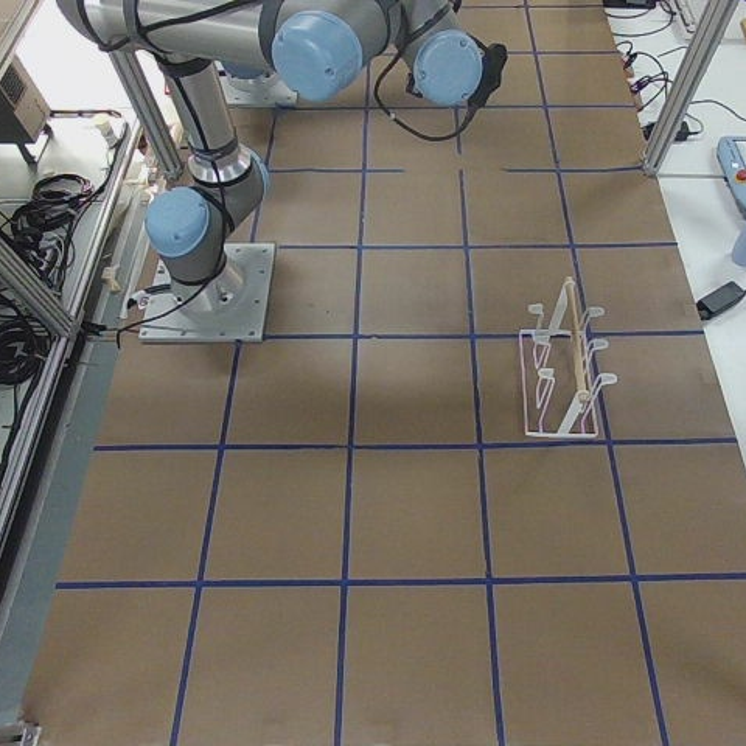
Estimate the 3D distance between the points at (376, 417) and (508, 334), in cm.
32.4
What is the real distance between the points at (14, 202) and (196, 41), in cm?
216.2
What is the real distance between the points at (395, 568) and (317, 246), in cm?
72.2
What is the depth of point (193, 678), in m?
0.878
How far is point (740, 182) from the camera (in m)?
1.447
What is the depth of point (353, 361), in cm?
115.2
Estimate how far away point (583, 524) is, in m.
0.989
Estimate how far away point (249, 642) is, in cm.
90.5
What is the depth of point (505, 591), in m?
0.937
